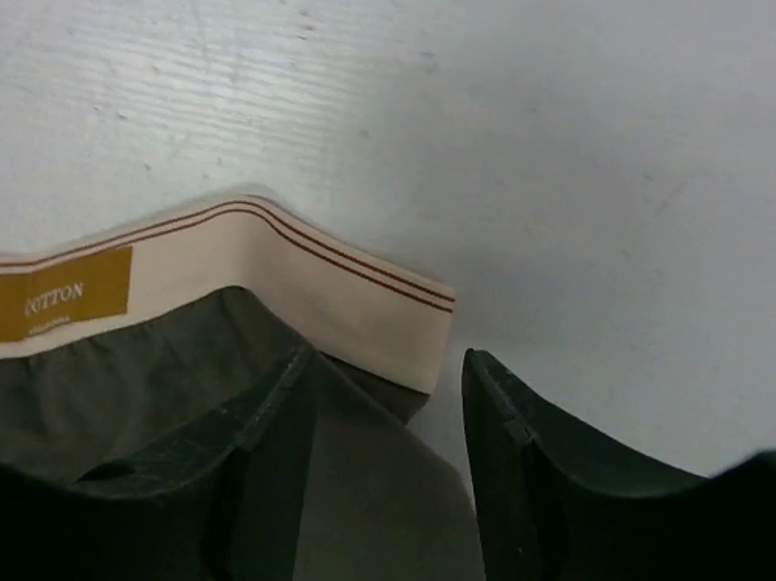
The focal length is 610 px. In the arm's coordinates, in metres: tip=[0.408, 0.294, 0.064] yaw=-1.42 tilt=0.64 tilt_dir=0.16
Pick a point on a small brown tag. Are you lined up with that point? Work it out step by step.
Small brown tag: pixel (14, 307)
Going straight down, the gripper lands at: (377, 317)
Offset right in the image ≈ -0.113 m
Offset up in the image ≈ 0.004 m
Image right, in the arm's axes = (cos(yaw), sin(yaw)) = (cos(-1.42), sin(-1.42)) = (0.150, -0.989)
Image up, in the arm's axes = (-sin(yaw), cos(yaw)) = (0.989, 0.150)
Move = offset right × image right + offset up × image up = -0.113 × (0.150, -0.989) + 0.004 × (0.989, 0.150) = (-0.013, 0.112) m
Target = tip + move = (0.408, 0.294) + (-0.013, 0.112) = (0.395, 0.406) m
Length of the move = √((-0.013)² + 0.112²) = 0.113 m
Lined up (within 0.02 m)? 0.113 ≥ 0.02, so no
